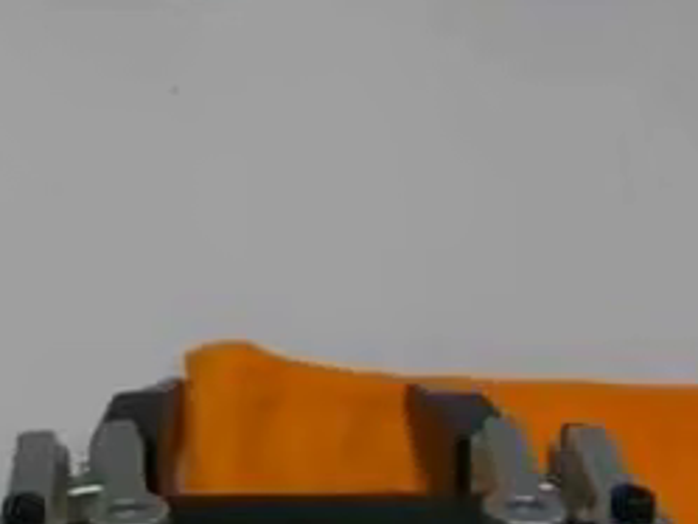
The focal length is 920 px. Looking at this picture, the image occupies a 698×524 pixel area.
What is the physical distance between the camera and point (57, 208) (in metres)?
0.27

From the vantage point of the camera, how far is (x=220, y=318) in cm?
25.3

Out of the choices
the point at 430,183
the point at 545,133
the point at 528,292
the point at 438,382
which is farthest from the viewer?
the point at 545,133

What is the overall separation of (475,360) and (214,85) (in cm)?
14.8

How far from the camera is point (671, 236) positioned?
12.52 inches

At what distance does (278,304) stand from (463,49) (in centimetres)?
18.1

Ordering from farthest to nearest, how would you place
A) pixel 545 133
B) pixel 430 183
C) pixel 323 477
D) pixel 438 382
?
pixel 545 133 → pixel 430 183 → pixel 438 382 → pixel 323 477

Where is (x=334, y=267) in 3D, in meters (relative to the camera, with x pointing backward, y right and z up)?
(-0.277, -0.005, -0.001)

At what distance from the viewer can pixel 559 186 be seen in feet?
1.08

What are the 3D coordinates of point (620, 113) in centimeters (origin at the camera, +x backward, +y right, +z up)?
(-37.4, 10.7, 5.9)

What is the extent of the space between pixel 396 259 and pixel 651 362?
7.7 cm

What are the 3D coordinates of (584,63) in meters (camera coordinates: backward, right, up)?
(-0.403, 0.101, 0.086)

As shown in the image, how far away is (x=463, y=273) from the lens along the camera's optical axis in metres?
0.28

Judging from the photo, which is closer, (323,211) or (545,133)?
(323,211)

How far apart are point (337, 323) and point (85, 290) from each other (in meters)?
0.07

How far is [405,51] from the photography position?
38.3 cm

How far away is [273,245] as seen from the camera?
279 mm

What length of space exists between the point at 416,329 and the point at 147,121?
0.402ft

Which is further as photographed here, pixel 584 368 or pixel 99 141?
pixel 99 141

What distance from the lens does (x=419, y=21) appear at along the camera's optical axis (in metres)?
0.41

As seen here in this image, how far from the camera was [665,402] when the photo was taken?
0.26m

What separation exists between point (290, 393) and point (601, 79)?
0.746ft
